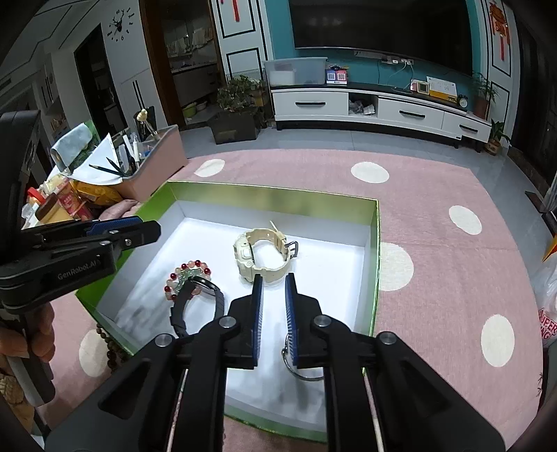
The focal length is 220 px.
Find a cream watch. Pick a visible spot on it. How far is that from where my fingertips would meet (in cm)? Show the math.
Where the fingertips would meet: pixel (277, 284), depth ≈ 12.9 cm
Cream watch: pixel (240, 251), depth ≈ 21.0 cm
Ahead = object depth − fingertip depth = 21.0 − 12.9 = 8.1 cm
Right of the fingertips ≈ -3.6 cm
Down from the fingertips ≈ -1.1 cm
Distance = √(ahead² + right² + down²) = √(8.1² + (-3.6)² + (-1.1)²) = 8.9 cm
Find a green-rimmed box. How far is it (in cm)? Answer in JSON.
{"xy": [202, 218], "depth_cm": 30.9}
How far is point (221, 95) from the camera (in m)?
1.601
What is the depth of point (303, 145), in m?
1.454
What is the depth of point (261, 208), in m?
0.251
